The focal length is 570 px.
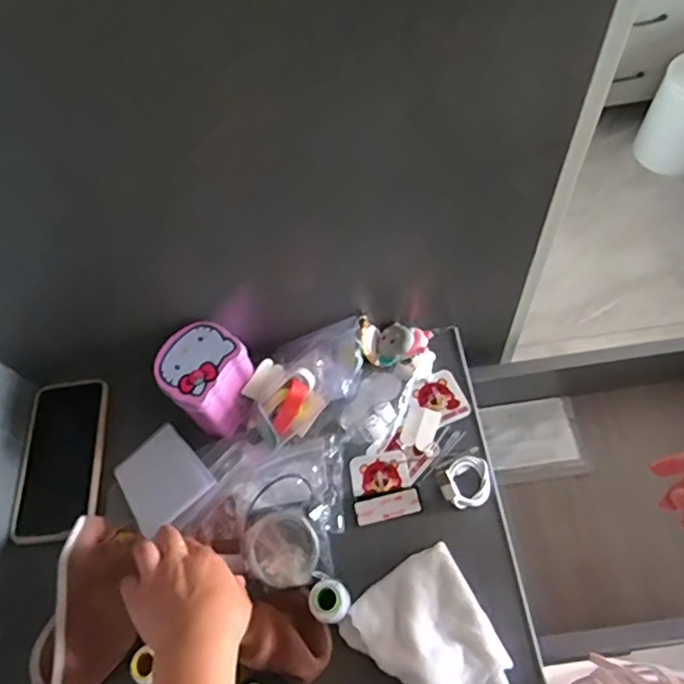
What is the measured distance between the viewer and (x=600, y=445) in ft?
2.228

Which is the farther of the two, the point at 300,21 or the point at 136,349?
the point at 136,349

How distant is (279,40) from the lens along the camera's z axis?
482mm

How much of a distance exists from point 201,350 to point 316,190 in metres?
0.193

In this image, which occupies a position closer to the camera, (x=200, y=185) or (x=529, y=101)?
(x=529, y=101)

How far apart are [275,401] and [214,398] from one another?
0.059 m

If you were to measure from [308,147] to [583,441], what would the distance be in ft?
1.501

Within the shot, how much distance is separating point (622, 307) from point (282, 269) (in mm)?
1060

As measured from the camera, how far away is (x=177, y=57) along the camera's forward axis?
521 millimetres

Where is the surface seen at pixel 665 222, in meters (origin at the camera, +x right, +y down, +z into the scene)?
(0.786, -0.290, 1.383)

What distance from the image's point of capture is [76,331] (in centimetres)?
60.8

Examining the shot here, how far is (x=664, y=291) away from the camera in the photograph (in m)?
1.368

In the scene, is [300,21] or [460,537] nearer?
[300,21]

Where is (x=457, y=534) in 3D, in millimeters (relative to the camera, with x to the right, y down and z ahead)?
(103, 173, 511)

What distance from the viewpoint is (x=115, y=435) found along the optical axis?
0.615 m

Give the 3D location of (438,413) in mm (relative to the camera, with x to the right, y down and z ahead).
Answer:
(96, 72, 569)

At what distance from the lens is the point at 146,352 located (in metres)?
0.634

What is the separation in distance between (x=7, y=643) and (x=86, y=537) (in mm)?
116

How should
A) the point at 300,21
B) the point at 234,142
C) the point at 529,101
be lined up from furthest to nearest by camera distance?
the point at 234,142
the point at 300,21
the point at 529,101

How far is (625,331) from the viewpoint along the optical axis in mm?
1344

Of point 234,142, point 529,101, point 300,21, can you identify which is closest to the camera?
point 529,101

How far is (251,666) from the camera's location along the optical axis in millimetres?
462

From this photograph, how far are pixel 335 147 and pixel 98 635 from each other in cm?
47.3
